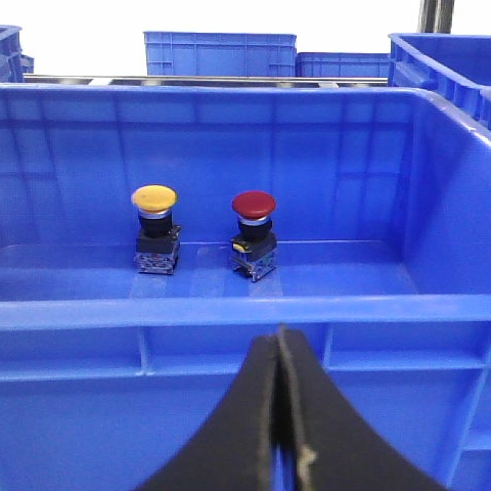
(1) How broad is the red button near <253, 205>?
a. 36 millimetres b. 22 millimetres c. 13 millimetres
Solution: a.
(2) Please tell me whether the red button near <253, 205> or the crate near <175, 53> is farther from the camera.
a. the red button b. the crate
Solution: b.
(3) distance from camera to the yellow button near <154, 198>?
a. 781 millimetres b. 421 millimetres
Solution: b.
